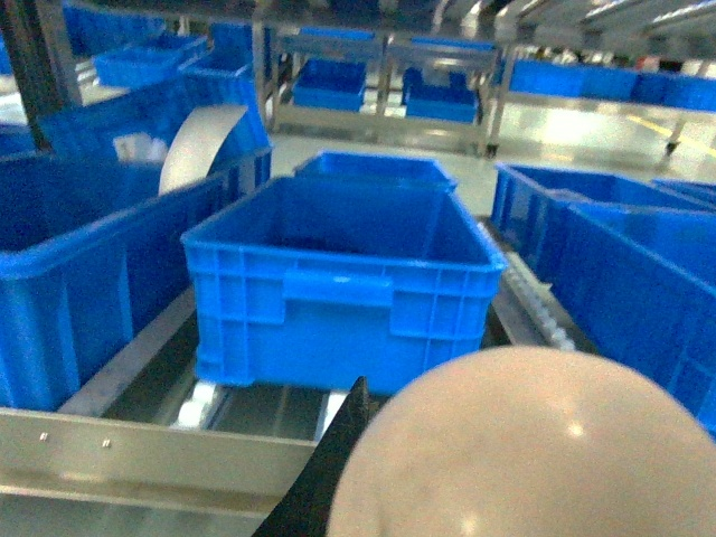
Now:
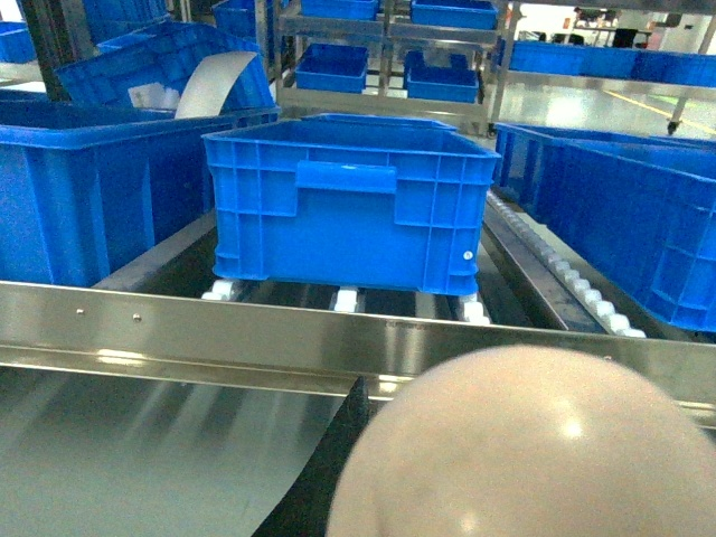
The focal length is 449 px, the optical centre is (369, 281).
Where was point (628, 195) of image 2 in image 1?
[638, 285]
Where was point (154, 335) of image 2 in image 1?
[125, 461]
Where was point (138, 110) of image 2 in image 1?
[122, 165]
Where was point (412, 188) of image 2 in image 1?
[409, 298]
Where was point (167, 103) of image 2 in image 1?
[154, 153]
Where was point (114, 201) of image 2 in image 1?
[85, 308]
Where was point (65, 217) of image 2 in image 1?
[27, 338]
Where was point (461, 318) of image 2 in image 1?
hidden
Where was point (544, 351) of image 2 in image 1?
on the gripper
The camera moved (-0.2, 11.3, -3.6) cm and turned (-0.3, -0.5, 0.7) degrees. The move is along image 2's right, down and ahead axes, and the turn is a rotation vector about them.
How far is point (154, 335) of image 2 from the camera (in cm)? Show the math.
Match in image 1: (125, 461)
Lens distortion: small
Without the rotation = (125, 461) rotated by (0.3, 0.5, -0.7) degrees = (133, 460)
Parallax in y = 460 - 335 = 125 px
Pixels from centre = 460 - 281 = 179 px
Depth = (focal length × move down - pixels from centre × move ahead) / parallax = (449 × 11.3 - 179 × (-3.6)) / 125 = (5073.7 - (-644.4)) / 125 = 5718.1 / 125 = 45.7 cm
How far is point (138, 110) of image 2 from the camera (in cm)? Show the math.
Match in image 1: (122, 165)
Lens distortion: small
Without the rotation = (122, 165) rotated by (0.3, 0.5, -0.7) degrees = (125, 166)
Parallax in y = 166 - 110 = 56 px
Pixels from centre = 166 - 281 = -115 px
Depth = (focal length × move down - pixels from centre × move ahead) / parallax = (449 × 11.3 - (-115) × (-3.6)) / 56 = (5073.7 - 414) / 56 = 4659.7 / 56 = 83.2 cm
